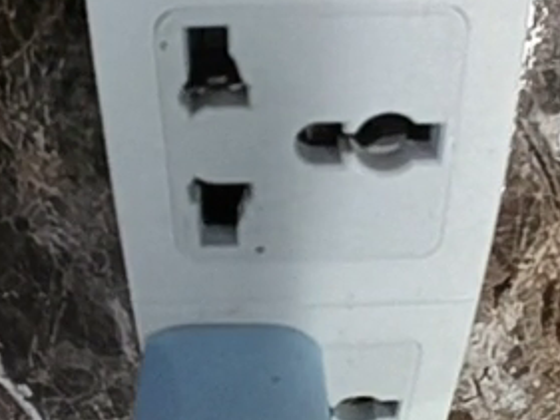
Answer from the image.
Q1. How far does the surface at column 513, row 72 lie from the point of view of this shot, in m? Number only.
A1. 0.073

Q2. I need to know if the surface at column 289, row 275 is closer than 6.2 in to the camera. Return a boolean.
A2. True

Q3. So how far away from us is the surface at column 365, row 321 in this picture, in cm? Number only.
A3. 9.4

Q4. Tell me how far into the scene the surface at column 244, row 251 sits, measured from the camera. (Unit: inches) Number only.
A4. 3.4

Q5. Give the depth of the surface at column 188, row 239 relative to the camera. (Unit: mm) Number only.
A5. 86

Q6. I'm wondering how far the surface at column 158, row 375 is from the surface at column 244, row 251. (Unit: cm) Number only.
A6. 2.0

